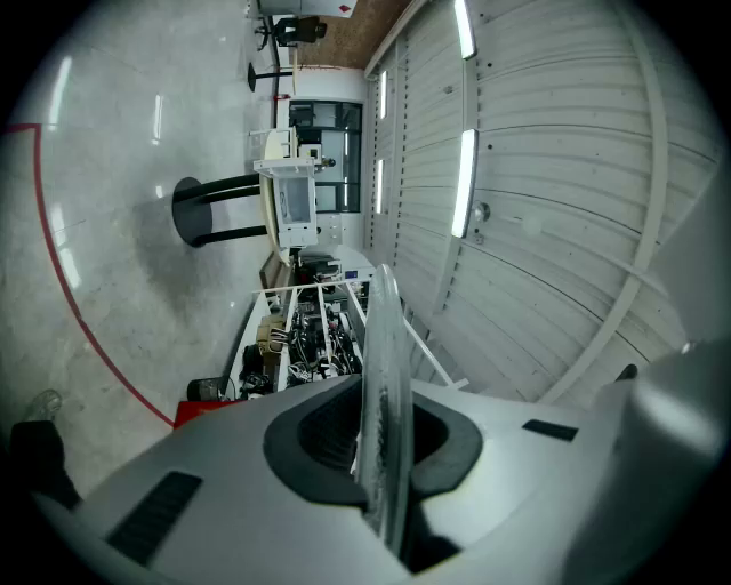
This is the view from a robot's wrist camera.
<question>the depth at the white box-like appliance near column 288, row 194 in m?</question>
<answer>I'd say 0.97 m.</answer>
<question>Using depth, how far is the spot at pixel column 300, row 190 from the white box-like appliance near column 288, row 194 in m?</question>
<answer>About 0.09 m apart.</answer>
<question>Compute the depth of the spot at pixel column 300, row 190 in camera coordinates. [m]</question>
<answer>Depth: 0.98 m.</answer>
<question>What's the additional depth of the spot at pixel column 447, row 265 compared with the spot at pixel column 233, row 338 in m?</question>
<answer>Close to 0.78 m.</answer>
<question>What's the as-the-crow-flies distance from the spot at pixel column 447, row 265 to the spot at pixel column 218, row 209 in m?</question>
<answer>It's about 3.11 m.</answer>
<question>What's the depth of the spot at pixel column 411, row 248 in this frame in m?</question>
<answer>The spot at pixel column 411, row 248 sits about 3.64 m away.</answer>
